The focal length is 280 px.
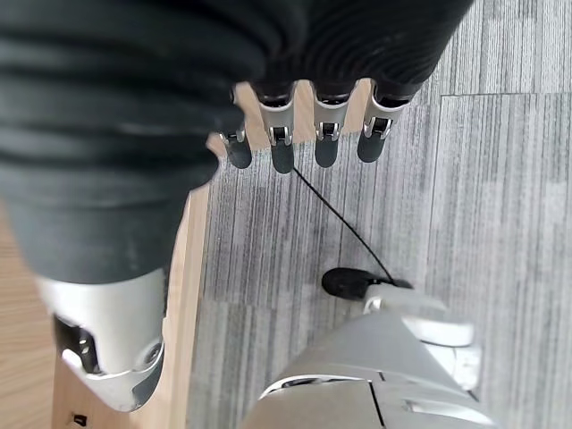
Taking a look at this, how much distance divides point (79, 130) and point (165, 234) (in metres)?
0.029

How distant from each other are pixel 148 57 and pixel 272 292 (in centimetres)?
62.7

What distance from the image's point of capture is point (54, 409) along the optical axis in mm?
711

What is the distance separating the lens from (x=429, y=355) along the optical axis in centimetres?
19.7

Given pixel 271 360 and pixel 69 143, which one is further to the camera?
pixel 271 360

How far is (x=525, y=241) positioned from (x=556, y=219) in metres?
0.064

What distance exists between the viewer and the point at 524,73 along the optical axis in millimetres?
533

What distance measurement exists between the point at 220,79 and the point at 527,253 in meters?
0.670

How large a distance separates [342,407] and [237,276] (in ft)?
1.858

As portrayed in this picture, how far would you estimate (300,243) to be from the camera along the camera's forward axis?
637mm

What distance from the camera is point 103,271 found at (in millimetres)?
64

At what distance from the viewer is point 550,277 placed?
506 mm

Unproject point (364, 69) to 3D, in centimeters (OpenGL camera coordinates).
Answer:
(2.6, 4.5, -8.1)

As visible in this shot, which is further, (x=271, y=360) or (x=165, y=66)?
(x=271, y=360)

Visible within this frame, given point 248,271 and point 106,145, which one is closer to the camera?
point 106,145

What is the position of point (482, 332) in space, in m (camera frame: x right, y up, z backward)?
(0.391, -0.195, -0.529)

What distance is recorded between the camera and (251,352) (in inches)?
25.69

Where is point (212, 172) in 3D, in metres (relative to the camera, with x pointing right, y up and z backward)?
(-0.016, 0.015, -0.073)

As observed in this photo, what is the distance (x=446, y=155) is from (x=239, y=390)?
26.56 inches

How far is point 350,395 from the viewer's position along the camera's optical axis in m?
0.130

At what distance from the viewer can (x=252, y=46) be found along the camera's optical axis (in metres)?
0.057
